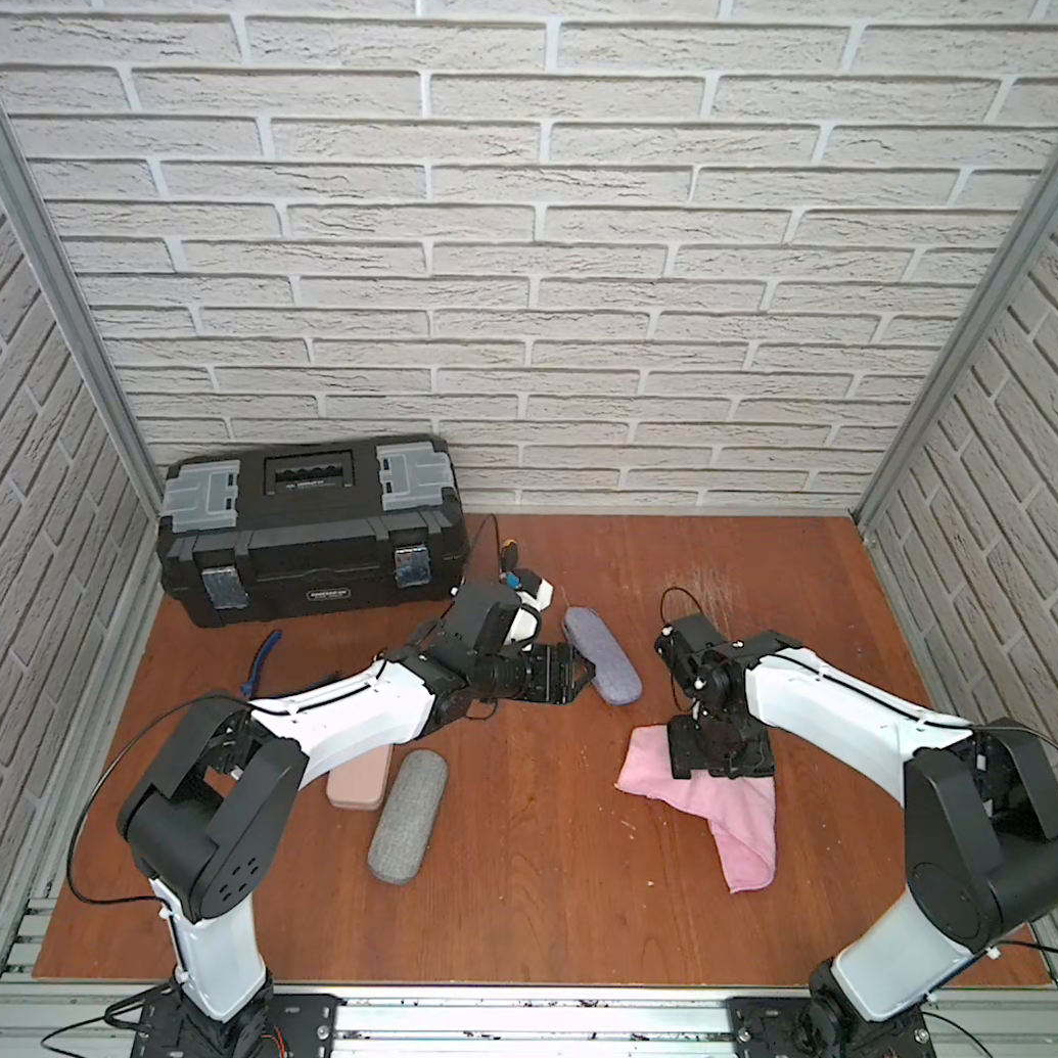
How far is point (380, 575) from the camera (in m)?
1.01
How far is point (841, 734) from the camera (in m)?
0.57
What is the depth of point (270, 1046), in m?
0.74
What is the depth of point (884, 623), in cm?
110.3
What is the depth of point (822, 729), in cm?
58.5
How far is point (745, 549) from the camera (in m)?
1.19
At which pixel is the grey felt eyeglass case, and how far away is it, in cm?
(410, 811), 87.2 cm
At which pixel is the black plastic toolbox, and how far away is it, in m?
(274, 537), 0.972 m
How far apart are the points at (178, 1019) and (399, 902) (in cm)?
24.8
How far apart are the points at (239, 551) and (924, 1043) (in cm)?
93.8
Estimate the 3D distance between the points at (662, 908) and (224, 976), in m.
0.48
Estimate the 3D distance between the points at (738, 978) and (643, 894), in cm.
12.5
